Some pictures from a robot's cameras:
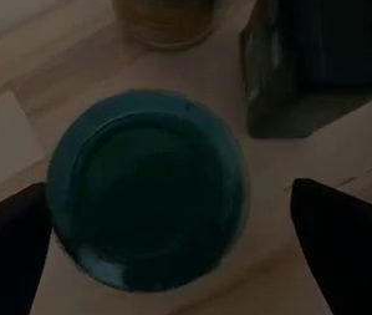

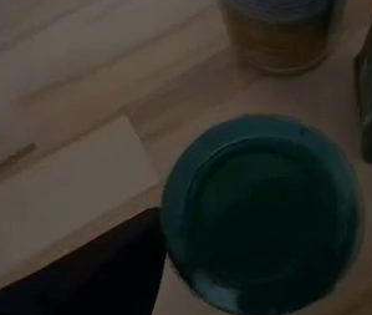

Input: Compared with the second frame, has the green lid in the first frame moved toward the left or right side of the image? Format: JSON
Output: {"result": "left"}
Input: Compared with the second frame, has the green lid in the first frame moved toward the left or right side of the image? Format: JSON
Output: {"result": "left"}
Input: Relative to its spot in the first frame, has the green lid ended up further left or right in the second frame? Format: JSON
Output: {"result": "right"}
